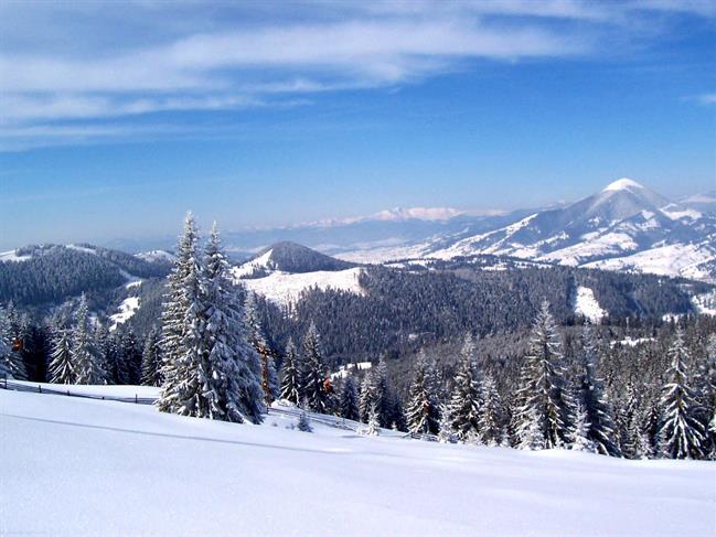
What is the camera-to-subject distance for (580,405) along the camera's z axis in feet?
119

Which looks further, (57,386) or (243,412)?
(57,386)

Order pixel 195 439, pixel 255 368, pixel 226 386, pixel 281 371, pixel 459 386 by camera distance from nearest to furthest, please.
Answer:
pixel 195 439, pixel 226 386, pixel 255 368, pixel 459 386, pixel 281 371

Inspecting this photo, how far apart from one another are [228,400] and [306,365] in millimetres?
31931

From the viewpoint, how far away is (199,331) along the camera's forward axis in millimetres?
25868

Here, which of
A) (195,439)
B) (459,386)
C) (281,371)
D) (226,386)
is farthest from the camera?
(281,371)

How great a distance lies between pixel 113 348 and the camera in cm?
6219

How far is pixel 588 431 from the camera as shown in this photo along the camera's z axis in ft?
119

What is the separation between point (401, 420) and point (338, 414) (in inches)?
390

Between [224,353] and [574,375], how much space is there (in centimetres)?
3028

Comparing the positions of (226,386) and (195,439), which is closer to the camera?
(195,439)

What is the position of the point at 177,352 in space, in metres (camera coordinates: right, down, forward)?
(-10.05, 4.66, 26.85)

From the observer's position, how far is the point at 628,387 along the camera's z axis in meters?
66.5

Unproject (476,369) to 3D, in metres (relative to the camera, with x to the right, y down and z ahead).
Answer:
(10.94, 9.42, 44.77)

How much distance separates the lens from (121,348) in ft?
210

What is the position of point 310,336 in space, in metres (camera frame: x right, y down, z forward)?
(-5.81, 8.39, 59.16)

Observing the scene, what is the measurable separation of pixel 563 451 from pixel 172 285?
21.3 m

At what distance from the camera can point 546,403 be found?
35046 millimetres

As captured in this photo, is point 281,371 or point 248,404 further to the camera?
point 281,371

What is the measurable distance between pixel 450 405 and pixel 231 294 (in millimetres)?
27398

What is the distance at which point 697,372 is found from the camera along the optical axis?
41967 mm

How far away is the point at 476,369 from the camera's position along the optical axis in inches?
1763

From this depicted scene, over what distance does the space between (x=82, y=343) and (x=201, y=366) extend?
100 feet
